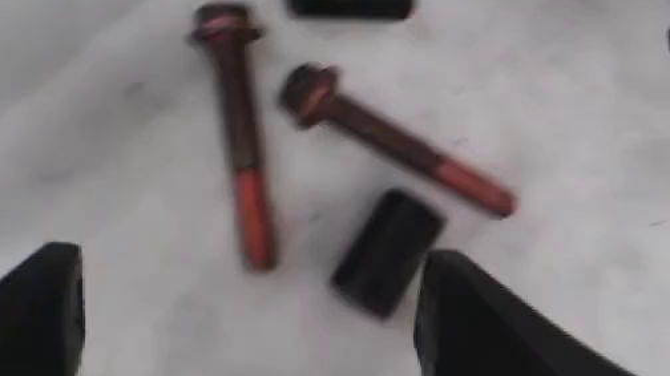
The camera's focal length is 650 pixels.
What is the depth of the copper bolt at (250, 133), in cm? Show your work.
Real size ≈ 6.5 cm
Edge pixels: (220, 2), (275, 238)
Size in pixels = √((275 − 220)² + (238 − 2)²) = 242 px
Distance from the camera = focal length × real size ÷ size in pixels = 650 × 6.5 ÷ 242 = 17.5 cm
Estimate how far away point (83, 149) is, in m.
0.174
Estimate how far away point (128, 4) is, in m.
0.184
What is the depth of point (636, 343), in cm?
20.1
